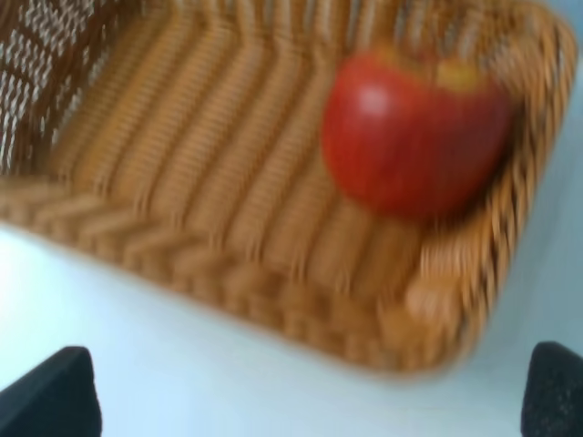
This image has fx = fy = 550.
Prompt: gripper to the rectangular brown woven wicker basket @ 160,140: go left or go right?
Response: Left.

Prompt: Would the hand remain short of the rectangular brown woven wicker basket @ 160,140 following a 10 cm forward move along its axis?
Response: Yes.

